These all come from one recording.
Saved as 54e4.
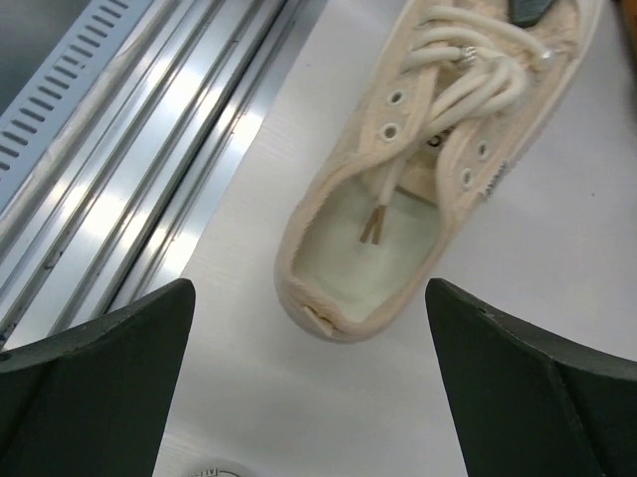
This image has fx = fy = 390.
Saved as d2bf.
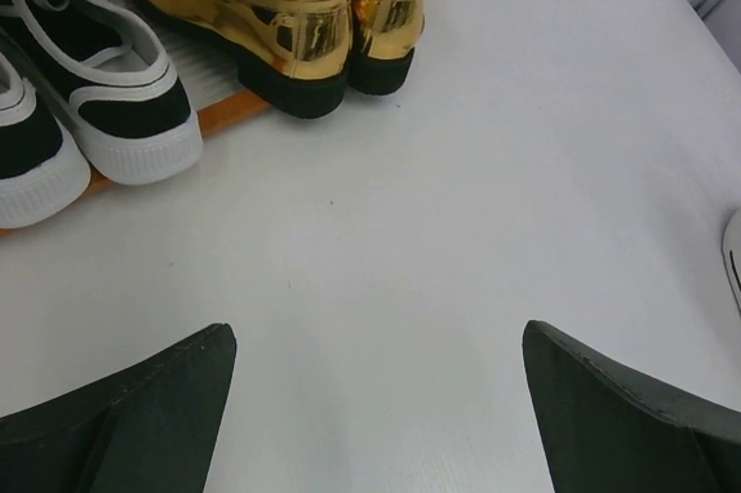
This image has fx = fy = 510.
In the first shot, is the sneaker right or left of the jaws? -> right
